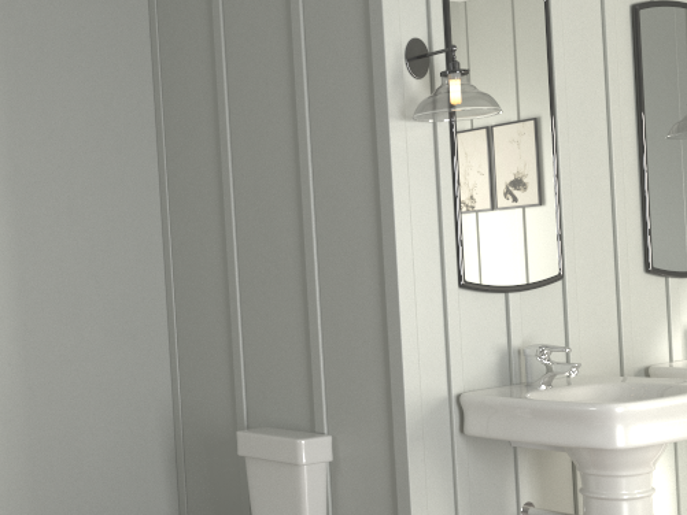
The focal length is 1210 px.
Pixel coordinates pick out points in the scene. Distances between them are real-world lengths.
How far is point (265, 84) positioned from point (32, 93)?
787 mm

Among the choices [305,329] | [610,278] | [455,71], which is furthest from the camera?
[610,278]

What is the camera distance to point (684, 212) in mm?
4003

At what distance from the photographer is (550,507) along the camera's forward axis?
3.58 metres

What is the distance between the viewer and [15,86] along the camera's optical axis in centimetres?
381

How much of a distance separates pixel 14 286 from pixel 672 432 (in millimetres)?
2009

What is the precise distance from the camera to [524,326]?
139 inches

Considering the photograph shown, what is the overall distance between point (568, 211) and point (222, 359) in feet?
3.83

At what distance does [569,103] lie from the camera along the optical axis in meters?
3.70

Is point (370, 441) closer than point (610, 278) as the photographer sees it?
Yes

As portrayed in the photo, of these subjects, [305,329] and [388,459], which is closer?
[388,459]

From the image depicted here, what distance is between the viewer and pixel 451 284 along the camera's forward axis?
3.34 metres

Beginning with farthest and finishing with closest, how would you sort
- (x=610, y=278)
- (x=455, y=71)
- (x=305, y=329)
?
1. (x=610, y=278)
2. (x=305, y=329)
3. (x=455, y=71)

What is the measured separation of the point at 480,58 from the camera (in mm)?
3442

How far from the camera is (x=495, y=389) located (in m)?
3.40

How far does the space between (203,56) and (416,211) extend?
103 cm

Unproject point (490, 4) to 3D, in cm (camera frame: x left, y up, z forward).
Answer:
(-41, 71, 347)

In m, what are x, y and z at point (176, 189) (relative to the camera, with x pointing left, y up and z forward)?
(0.56, 0.23, 4.06)

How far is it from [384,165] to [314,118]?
34 cm

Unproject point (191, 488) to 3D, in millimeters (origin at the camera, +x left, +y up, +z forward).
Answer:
(517, -786, 4073)

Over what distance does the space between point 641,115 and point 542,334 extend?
803mm

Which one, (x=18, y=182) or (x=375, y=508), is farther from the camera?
(x=18, y=182)

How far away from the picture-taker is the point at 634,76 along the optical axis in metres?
3.89
